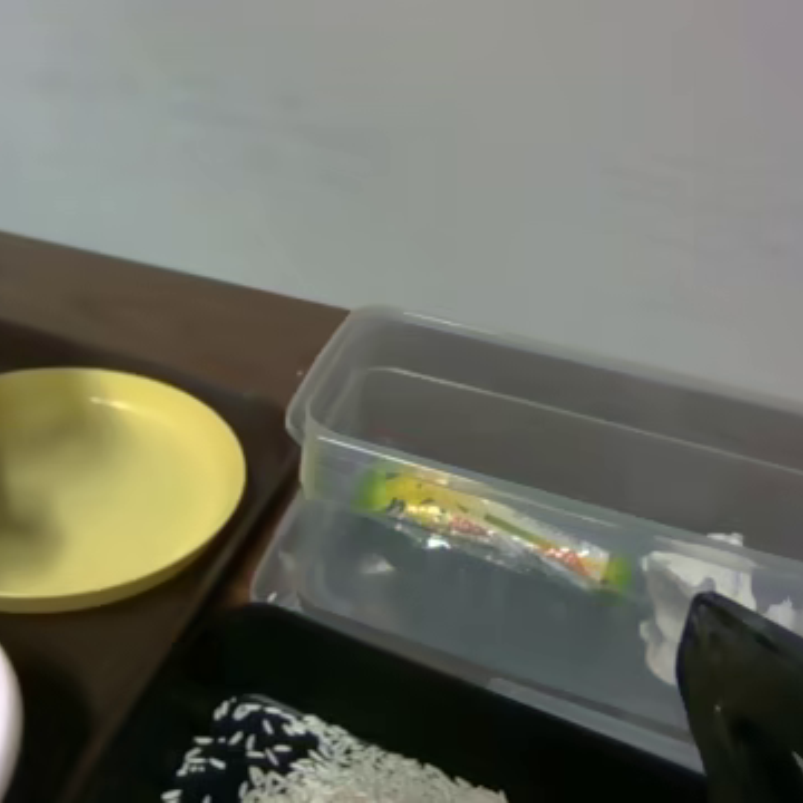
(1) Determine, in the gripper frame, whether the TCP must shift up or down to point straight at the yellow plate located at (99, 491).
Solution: down
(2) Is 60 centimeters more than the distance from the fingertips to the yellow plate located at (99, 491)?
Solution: Yes.
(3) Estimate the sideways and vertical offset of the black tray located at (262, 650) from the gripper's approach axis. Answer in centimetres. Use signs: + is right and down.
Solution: -1.9, 13.7
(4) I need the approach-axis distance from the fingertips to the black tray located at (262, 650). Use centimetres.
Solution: 14.6
